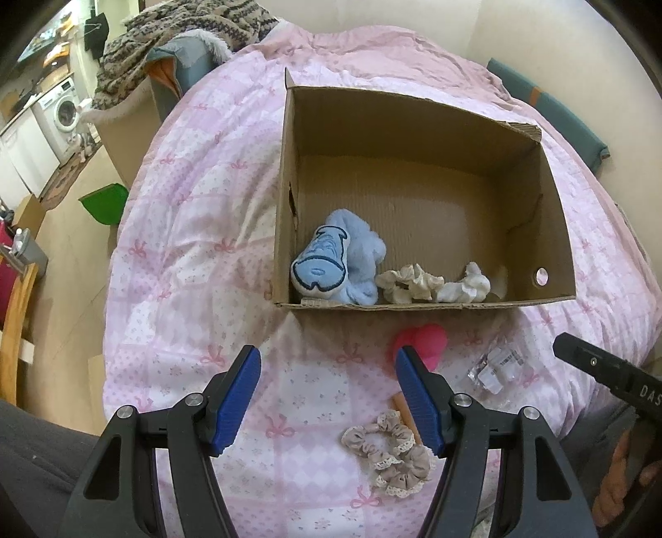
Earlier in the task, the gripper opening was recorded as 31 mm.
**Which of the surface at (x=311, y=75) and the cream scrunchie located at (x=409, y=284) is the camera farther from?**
The surface at (x=311, y=75).

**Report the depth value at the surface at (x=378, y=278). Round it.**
Around 9 inches.

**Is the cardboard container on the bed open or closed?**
The cardboard container is open.

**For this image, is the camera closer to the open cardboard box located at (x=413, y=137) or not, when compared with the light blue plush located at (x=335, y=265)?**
No.

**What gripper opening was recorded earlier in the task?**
31 mm

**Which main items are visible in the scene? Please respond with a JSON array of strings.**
["cardboard box", "light blue soft item", "scrunchies", "pink heart-shaped object", "small clear plastic packet", "pink patterned bedding", "washing machine", "gripper fingers with blue pads"]

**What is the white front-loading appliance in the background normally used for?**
It is normally used for washing clothes and other laundry.

